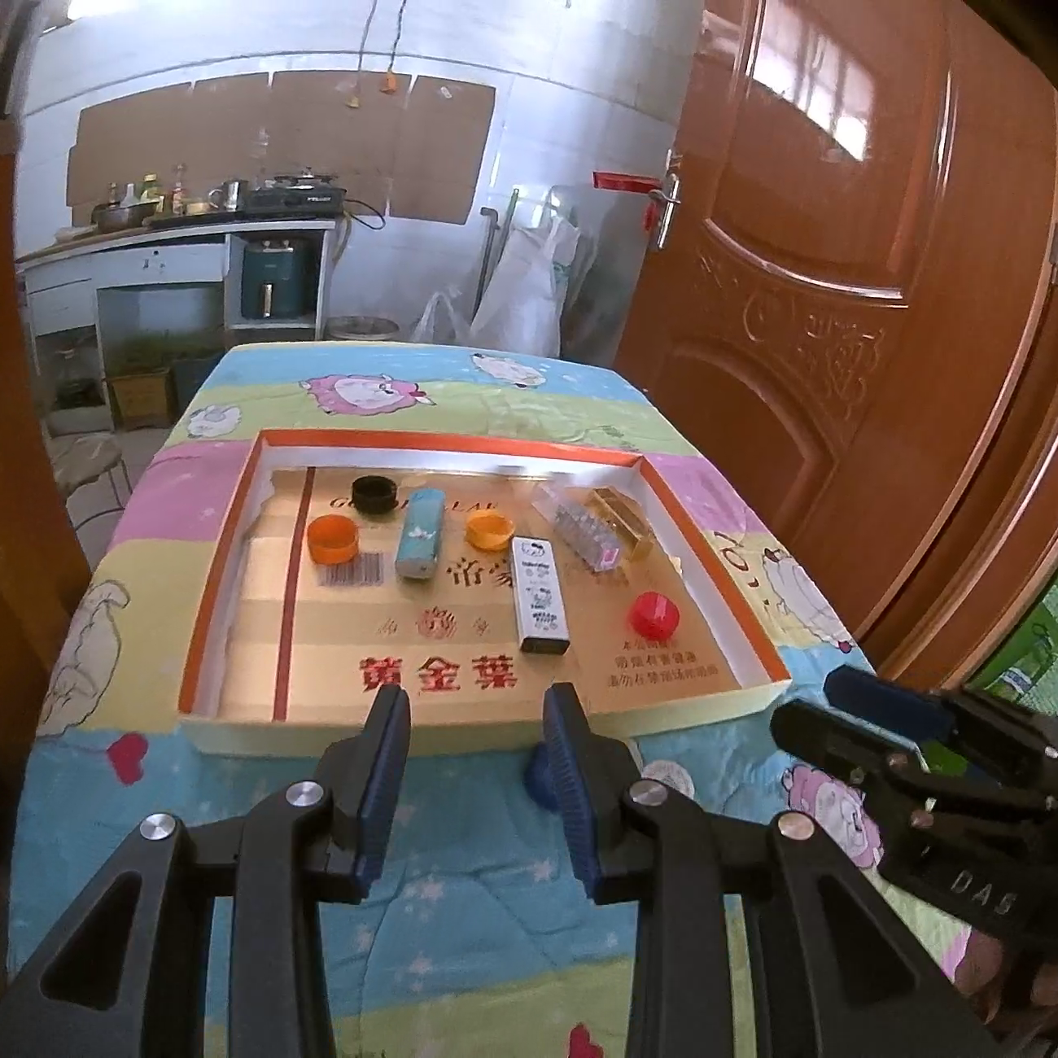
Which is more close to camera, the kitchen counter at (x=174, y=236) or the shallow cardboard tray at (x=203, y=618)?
The shallow cardboard tray
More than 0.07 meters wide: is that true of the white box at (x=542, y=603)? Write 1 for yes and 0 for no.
0
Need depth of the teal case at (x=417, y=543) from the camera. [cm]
27.9 centimeters
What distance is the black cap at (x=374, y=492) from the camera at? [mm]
332 millimeters
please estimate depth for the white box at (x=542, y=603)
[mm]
267 millimeters
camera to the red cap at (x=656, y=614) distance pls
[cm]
28.0 centimeters
